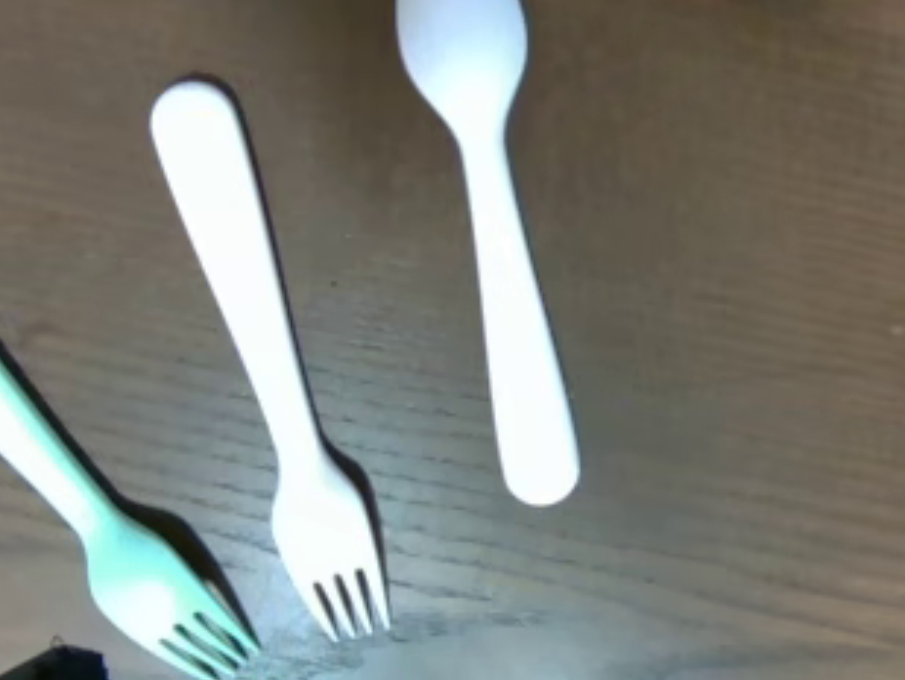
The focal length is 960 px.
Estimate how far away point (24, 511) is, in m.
0.26
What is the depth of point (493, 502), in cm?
27.8
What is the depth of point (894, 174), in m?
0.28
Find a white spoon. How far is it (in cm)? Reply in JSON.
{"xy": [458, 1], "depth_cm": 25.1}
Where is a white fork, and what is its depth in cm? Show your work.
Location: (320, 514)
Edges: (179, 86), (355, 633)
Apparent size = √((355 − 179)² + (633 − 86)²) = 575 px
Real size ≈ 15.9 cm
Distance from the camera = focal length × real size / apparent size = 960 × 15.9 / 575 = 26.5 cm
